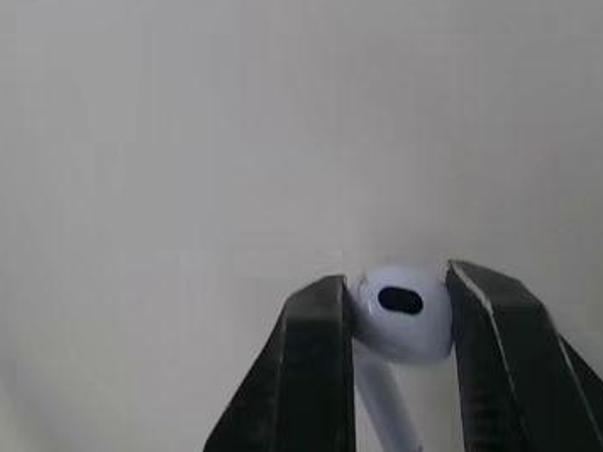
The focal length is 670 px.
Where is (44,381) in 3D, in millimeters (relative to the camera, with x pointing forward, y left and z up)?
(157, 59, -36)

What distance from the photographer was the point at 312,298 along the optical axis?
8.7 cm

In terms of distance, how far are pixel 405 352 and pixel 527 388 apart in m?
0.027

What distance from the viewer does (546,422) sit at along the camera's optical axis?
0.208 ft

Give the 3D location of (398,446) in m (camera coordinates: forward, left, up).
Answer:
(0.075, -0.011, -0.025)

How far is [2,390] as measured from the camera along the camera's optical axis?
6.25 inches

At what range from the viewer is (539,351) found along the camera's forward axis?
71 millimetres

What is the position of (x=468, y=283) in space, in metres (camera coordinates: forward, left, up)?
(0.088, -0.022, -0.008)

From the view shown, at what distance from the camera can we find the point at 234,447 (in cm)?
6.8

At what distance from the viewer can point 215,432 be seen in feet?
0.229

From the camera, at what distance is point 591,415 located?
6.4cm

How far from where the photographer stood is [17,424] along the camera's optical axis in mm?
159

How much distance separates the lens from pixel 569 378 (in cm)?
6.8
